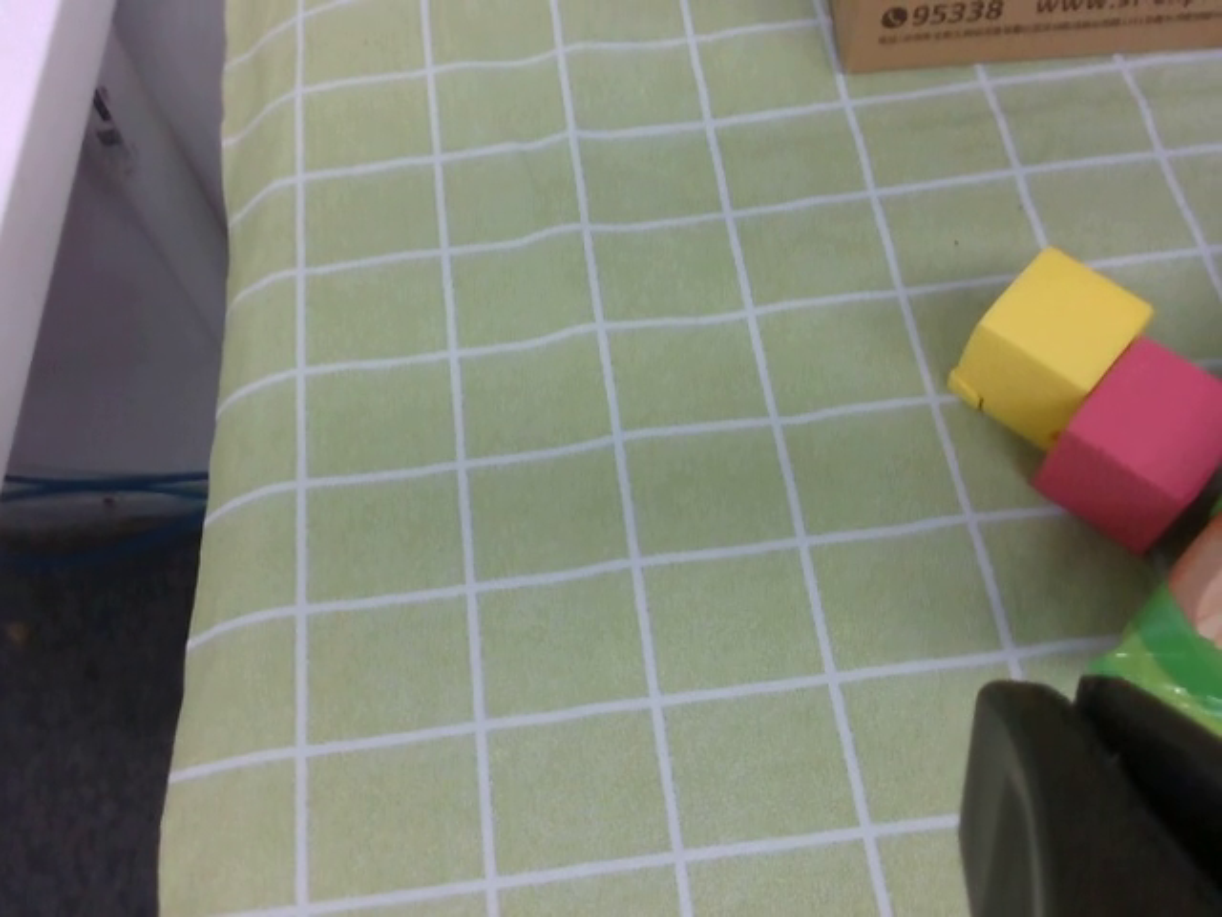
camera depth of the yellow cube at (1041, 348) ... 32.5 cm.
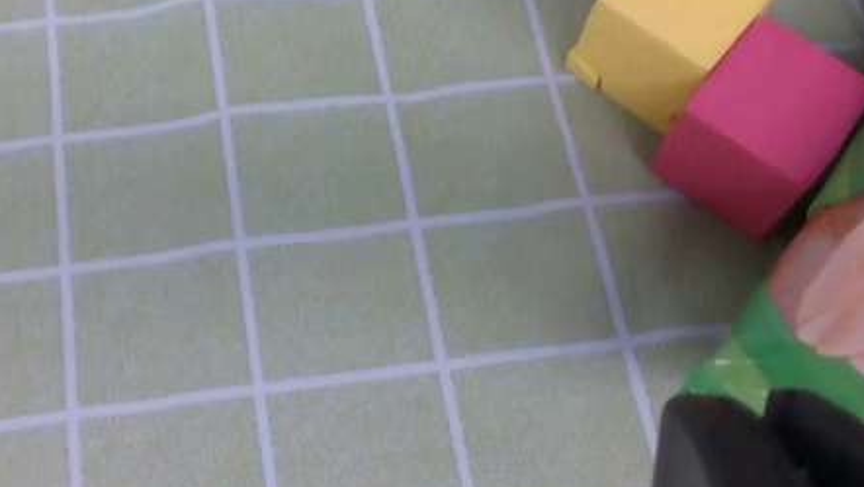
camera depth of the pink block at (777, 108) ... 30.9 cm.
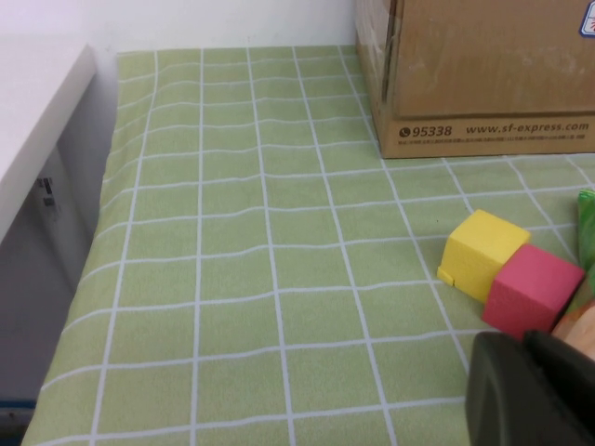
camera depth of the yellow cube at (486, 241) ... 33.5 cm.
